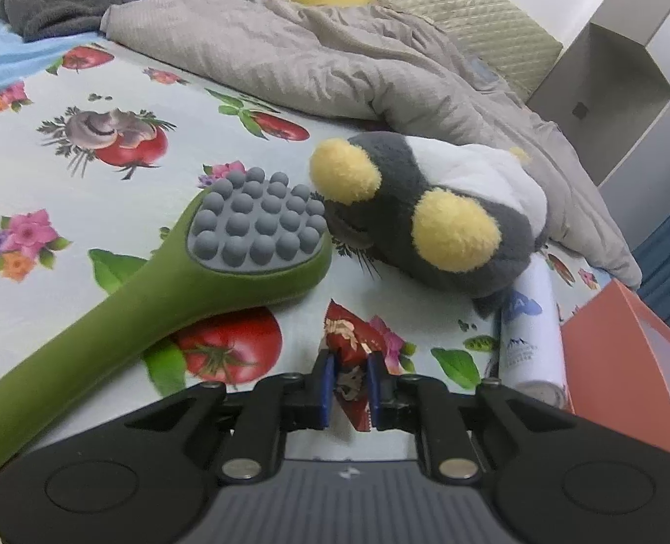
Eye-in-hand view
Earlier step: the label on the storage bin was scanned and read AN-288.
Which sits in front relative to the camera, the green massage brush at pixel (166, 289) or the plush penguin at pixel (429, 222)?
green massage brush
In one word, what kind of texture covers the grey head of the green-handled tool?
Bumpy
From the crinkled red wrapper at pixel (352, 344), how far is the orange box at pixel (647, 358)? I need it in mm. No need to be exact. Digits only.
249
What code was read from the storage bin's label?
The storage bin's label read AN-288.
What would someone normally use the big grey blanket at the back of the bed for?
Keeping warm in bed
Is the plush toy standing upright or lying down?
Lying down
